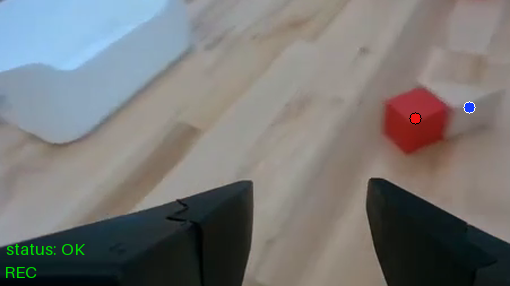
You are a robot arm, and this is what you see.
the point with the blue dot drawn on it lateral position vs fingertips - 11.9 centimeters to the right
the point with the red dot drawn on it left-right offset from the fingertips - 8.0 centimeters to the right
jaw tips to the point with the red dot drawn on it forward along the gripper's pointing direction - 13.0 centimeters
